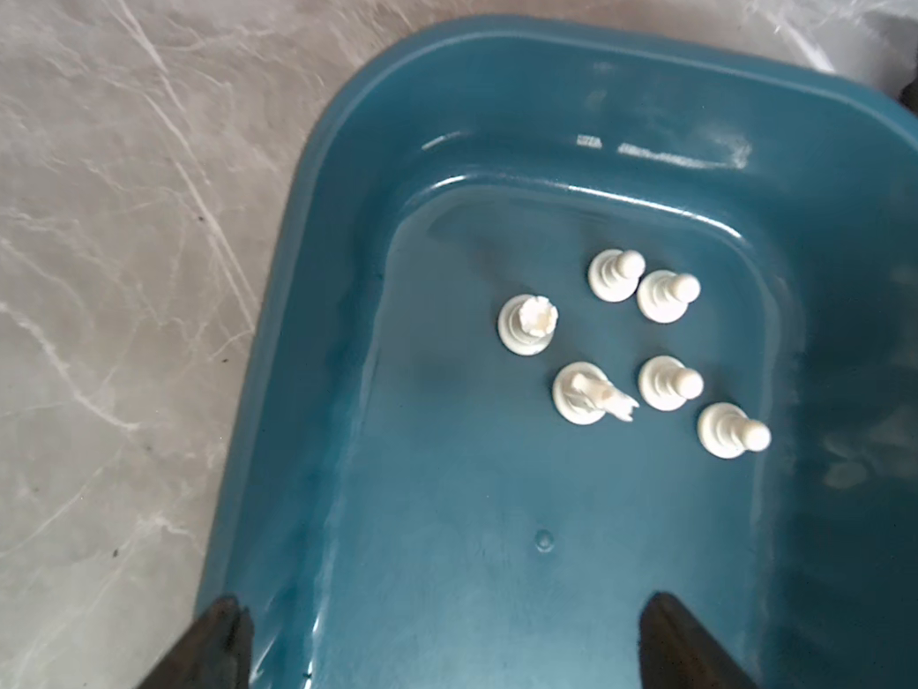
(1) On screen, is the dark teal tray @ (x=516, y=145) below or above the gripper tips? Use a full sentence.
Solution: In the frame, the dark teal tray @ (x=516, y=145) is above the gripper tips.
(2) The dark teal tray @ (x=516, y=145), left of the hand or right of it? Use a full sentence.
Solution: The side of the gripper that the dark teal tray @ (x=516, y=145) is on is the right.
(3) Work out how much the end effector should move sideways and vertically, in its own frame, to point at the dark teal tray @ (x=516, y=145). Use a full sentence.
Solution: The in-plane displacement from the gripper axis to the dark teal tray @ (x=516, y=145) amounts to 2.4 cm to the right and 4.4 cm up.
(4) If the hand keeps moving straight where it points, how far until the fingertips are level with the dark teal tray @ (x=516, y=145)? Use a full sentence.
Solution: To be level with the dark teal tray @ (x=516, y=145), the gripper must still advance 11.8 cm.
